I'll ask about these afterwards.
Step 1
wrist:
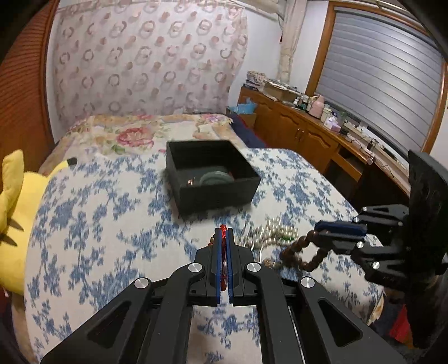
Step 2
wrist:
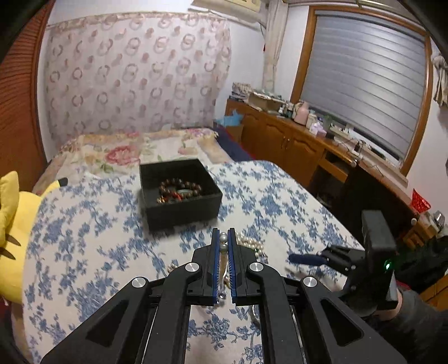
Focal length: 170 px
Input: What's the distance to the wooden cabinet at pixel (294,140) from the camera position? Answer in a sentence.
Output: The picture puts the wooden cabinet at pixel (294,140) at a depth of 141.7 cm.
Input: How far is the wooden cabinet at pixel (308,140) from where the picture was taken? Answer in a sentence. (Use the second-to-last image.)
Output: Seen from the camera, the wooden cabinet at pixel (308,140) lies at a depth of 136.2 cm.
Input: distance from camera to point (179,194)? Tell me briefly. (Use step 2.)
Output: Looking through the camera, point (179,194) is about 32.5 cm away.
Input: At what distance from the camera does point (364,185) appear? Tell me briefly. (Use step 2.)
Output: Point (364,185) is at a depth of 60.4 cm.
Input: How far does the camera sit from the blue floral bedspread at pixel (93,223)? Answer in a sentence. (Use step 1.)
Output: The estimated depth of the blue floral bedspread at pixel (93,223) from the camera is 19.7 cm.
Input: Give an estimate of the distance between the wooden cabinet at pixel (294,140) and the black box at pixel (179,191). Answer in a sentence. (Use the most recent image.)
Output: The Euclidean distance from the wooden cabinet at pixel (294,140) to the black box at pixel (179,191) measures 136.8 cm.
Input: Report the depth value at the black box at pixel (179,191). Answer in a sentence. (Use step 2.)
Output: The distance from the camera to the black box at pixel (179,191) is 35.0 cm.
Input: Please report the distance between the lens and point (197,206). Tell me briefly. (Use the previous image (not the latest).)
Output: Point (197,206) lies at roughly 25.0 cm from the camera.
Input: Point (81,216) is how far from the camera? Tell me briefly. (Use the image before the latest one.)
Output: Along the camera's viewing axis, point (81,216) is 19.7 cm out.
